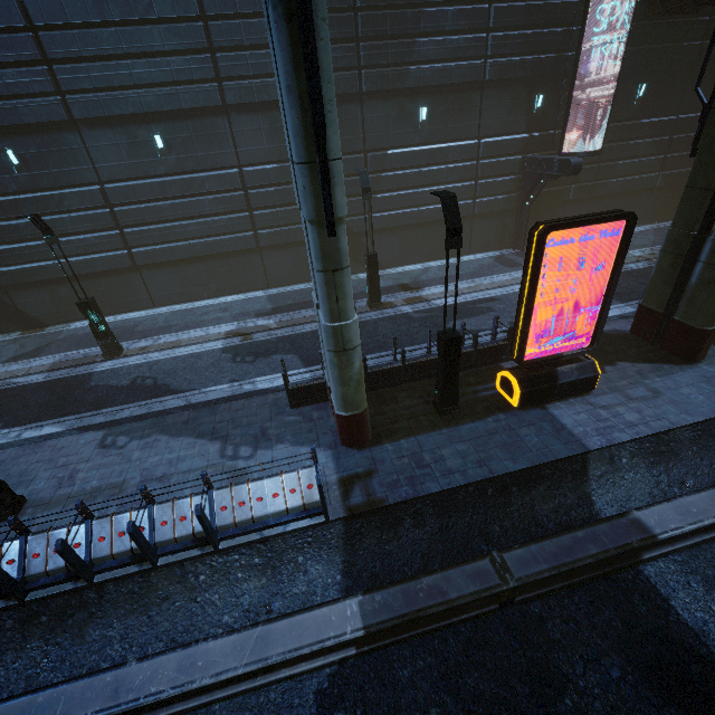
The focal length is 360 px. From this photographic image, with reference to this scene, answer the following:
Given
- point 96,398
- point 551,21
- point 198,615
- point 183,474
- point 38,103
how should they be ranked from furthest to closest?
point 551,21 > point 38,103 > point 96,398 > point 183,474 > point 198,615

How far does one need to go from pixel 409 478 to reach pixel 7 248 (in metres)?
20.1

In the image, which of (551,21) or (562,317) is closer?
(562,317)

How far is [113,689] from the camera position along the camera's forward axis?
5859 millimetres

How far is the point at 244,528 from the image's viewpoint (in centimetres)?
748

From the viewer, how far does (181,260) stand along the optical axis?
18.1 m

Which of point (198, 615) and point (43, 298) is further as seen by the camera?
point (43, 298)

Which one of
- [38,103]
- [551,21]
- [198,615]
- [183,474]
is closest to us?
[198,615]

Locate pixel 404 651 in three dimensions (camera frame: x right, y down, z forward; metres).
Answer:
(0.87, 5.37, 6.52)

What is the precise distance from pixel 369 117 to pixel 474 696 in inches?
792

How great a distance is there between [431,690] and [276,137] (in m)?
19.4

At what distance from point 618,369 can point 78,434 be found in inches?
655

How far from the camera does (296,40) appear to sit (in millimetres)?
4957

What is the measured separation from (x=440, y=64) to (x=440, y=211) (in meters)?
6.34

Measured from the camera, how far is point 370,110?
54.5 ft

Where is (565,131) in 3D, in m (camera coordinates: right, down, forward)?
(10.77, -11.70, 18.48)

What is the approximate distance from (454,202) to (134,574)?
9998mm

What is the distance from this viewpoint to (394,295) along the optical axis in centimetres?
1741

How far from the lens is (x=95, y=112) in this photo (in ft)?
47.1

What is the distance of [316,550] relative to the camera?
764 centimetres

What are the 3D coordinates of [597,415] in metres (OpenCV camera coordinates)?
(6.38, 1.53, 9.52)

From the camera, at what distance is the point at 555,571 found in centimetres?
675

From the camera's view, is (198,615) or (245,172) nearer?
(198,615)
